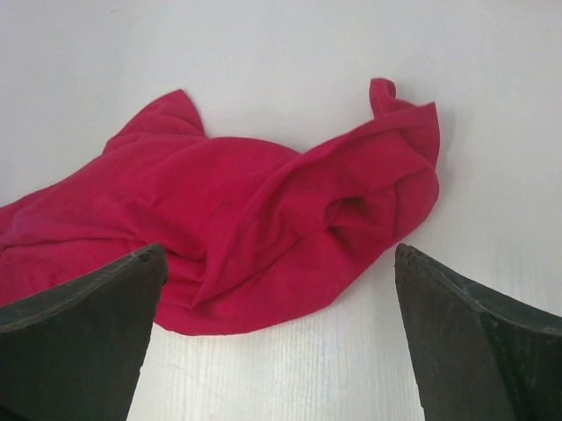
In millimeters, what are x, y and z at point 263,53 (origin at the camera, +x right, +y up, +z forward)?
(-16, 148, 352)

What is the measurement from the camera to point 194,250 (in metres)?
0.307

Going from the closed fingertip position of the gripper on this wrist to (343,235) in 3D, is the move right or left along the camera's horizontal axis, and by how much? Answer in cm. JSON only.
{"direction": "right", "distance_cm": 4.5}

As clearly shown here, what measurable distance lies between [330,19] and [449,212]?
0.201 metres

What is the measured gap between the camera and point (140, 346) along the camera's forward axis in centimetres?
12.5

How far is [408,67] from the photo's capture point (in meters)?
0.292

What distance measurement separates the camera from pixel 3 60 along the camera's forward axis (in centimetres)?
53.1

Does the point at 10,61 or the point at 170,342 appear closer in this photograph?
the point at 170,342

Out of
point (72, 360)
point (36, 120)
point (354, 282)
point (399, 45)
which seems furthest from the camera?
point (36, 120)

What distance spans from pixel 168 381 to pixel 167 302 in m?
0.068

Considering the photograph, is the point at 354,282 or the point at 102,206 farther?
the point at 102,206

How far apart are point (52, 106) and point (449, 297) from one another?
51.0cm

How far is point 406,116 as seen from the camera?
0.793ft

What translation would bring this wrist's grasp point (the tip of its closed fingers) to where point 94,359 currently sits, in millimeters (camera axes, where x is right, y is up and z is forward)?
(-46, -21, -51)

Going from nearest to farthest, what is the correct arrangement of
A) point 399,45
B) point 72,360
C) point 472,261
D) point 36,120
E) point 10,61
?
point 72,360 → point 472,261 → point 399,45 → point 36,120 → point 10,61

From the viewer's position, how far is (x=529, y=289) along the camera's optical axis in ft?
0.747

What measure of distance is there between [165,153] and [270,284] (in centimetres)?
15.4

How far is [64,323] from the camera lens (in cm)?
8.6

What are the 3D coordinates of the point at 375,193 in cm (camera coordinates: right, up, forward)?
(6.3, 1.1, 24.9)

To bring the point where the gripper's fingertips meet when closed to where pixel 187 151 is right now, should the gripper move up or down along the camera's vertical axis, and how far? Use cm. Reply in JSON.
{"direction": "up", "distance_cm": 6.7}

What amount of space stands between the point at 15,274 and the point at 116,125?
0.177 metres

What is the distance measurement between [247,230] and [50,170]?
298mm

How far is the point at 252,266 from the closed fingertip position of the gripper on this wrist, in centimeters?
12.9

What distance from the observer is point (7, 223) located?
1.343 feet

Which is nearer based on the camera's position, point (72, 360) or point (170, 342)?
point (72, 360)

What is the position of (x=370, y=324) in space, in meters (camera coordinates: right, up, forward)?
(0.062, -0.079, 0.260)

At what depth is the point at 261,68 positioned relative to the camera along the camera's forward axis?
349 mm
